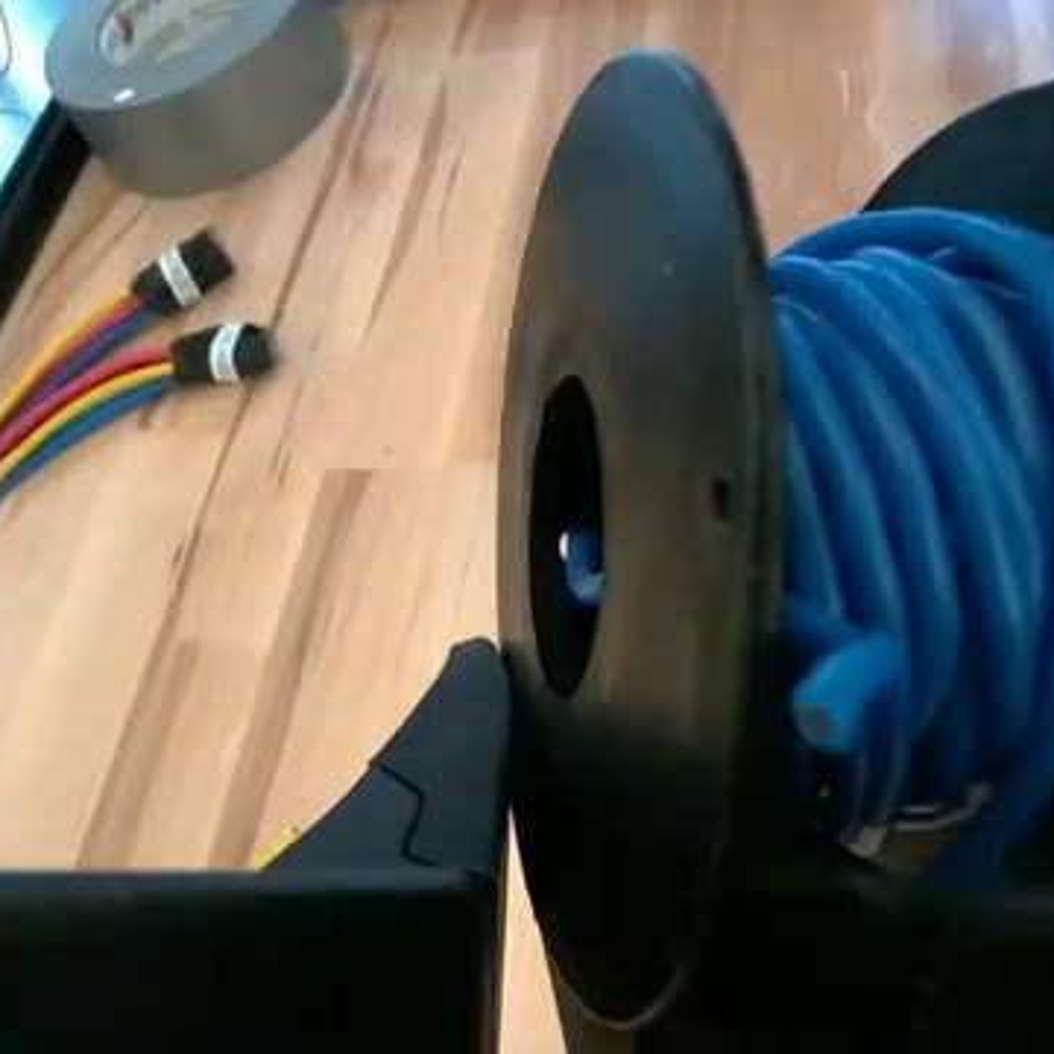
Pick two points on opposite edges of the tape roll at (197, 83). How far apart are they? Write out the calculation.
Real size ≈ 12.4 cm
Edge pixels: (57, 98), (335, 98)
Size in pixels = 335 - 57 = 278 px
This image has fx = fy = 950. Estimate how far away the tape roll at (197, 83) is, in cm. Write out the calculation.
Distance = focal length × real size / size in pixels = 950 × 12.4 / 278 = 42.4 cm
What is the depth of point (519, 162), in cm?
38.3
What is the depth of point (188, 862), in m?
0.276
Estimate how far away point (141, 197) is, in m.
0.452
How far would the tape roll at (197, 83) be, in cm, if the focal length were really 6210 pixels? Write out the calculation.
Distance = focal length × real size / size in pixels = 6210 × 12.4 / 278 = 277.0 cm
